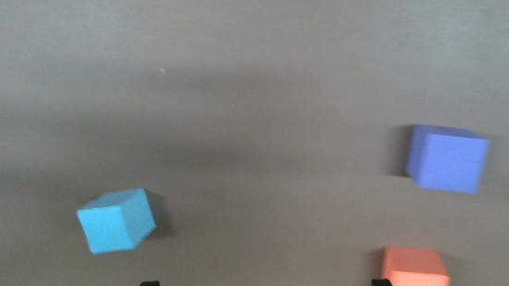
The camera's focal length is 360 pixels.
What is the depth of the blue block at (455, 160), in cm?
38.9
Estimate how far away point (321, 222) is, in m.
0.475
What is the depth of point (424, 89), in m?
0.412
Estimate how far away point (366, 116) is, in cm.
42.9
